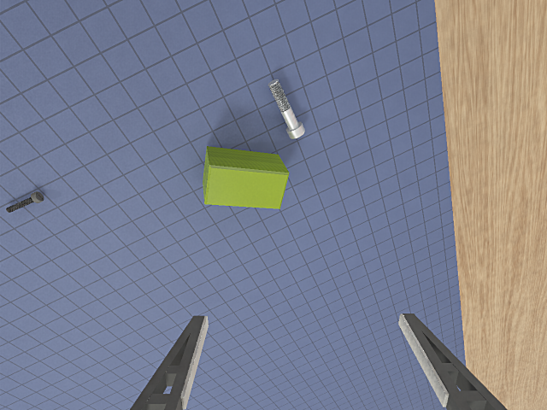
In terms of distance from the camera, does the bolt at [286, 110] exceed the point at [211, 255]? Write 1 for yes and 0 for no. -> 0
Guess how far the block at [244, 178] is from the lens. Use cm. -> 21.4 centimetres
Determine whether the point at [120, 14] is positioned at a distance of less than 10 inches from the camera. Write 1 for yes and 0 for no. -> 1
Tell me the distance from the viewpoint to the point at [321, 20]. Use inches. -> 8.2 inches
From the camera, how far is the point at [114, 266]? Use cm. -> 26.9 centimetres
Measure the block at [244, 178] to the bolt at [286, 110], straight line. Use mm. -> 56 millimetres
